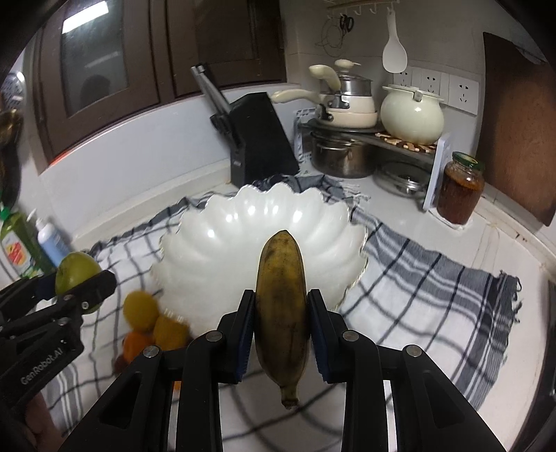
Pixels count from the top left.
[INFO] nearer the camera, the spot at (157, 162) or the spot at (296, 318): spot at (296, 318)
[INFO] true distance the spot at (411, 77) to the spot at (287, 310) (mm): 644
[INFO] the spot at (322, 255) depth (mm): 316
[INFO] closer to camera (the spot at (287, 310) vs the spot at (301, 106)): spot at (287, 310)
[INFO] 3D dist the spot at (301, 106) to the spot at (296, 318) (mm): 599
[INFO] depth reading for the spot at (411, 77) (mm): 371
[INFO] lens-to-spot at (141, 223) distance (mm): 448
